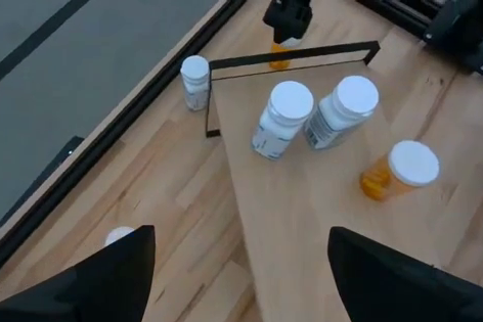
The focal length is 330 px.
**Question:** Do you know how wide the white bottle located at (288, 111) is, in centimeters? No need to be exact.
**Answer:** around 4 centimeters

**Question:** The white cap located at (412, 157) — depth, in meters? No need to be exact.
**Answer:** around 0.30 meters

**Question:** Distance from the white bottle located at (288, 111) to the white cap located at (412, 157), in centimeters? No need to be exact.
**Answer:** around 12 centimeters

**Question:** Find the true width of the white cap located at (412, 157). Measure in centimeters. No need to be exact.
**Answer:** around 4 centimeters

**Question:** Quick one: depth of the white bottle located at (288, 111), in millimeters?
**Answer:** around 293 millimeters

